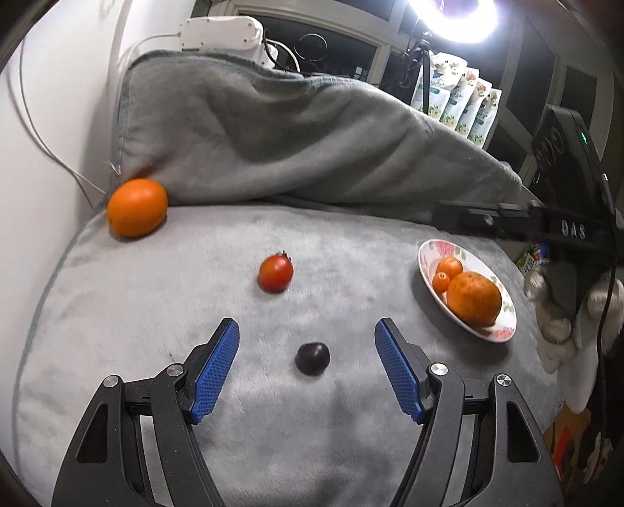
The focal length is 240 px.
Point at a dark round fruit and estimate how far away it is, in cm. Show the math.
Position in the image: (312, 359)
Opposite edges: (294, 359), (330, 359)
Size in pixels = 330 - 294 = 36 px
True size ≈ 2.6 cm
Depth = focal length × true size / size in pixels = 240 × 2.6 / 36 = 17.3 cm
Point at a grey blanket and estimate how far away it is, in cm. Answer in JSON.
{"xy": [296, 133], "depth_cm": 27.7}
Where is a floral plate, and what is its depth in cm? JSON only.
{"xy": [503, 331], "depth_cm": 21.5}
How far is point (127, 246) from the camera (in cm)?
20.4
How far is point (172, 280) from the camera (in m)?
0.194
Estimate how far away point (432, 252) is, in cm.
30.5
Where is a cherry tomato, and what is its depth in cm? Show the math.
Position in the image: (275, 272)
Opposite edges: (257, 280), (293, 267)
Size in pixels = √((293 - 257)² + (280 - 267)²) = 38 px
True size ≈ 3.5 cm
Depth = focal length × true size / size in pixels = 240 × 3.5 / 38 = 22.1 cm
